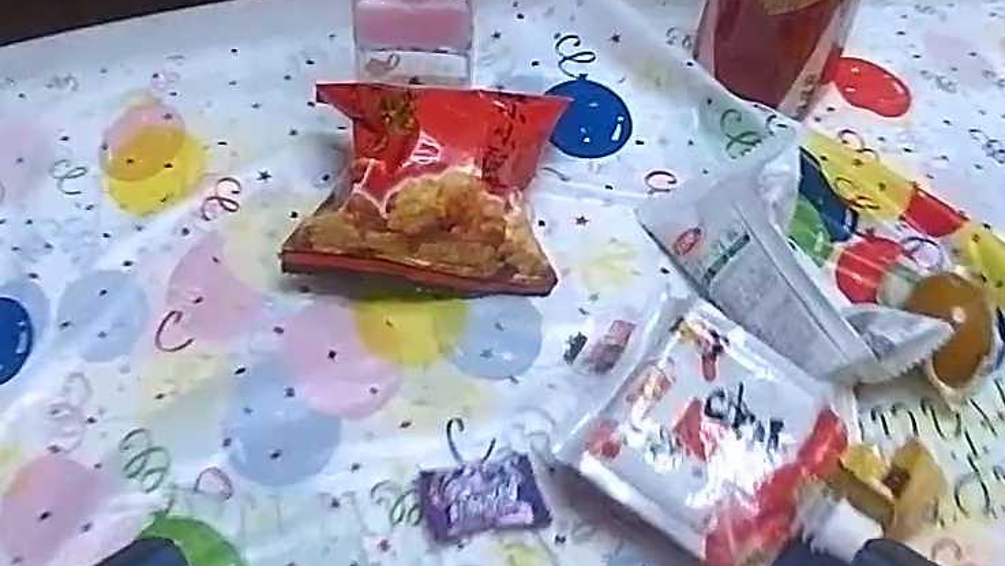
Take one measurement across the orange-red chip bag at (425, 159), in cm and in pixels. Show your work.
Actual size ≈ 7.3 cm
Edge pixels: (417, 282), (431, 88)
Apparent size = √((431 − 417)² + (282 − 88)²) = 195 px
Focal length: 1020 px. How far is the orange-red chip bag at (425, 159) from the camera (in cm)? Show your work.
Depth = focal length × actual size ÷ apparent size = 1020 × 7.3 ÷ 195 = 38.2 cm
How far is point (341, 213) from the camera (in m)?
0.37
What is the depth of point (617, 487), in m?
0.31
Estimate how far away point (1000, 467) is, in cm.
35.9
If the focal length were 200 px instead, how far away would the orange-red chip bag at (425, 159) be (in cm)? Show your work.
Depth = focal length × actual size ÷ apparent size = 200 × 7.3 ÷ 195 = 7.5 cm
